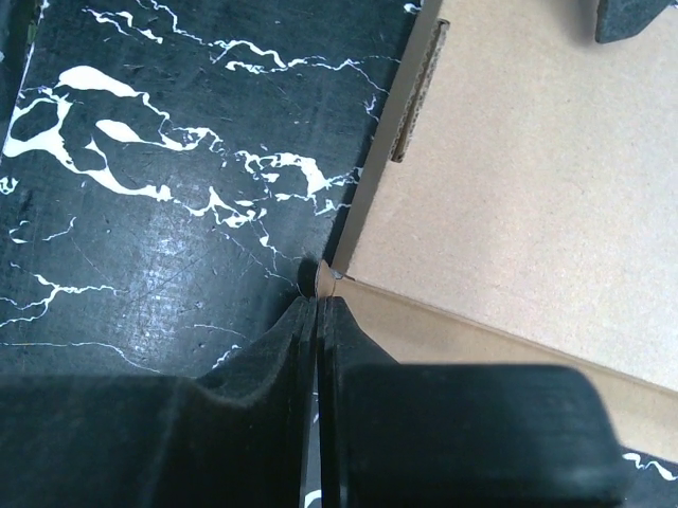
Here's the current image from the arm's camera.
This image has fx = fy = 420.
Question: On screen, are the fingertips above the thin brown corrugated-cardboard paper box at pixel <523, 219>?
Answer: No

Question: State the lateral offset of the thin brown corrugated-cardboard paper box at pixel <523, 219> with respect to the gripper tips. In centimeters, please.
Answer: Right 8.1 cm

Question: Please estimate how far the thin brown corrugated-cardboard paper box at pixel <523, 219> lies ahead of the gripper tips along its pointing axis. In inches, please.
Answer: About 1.3 in

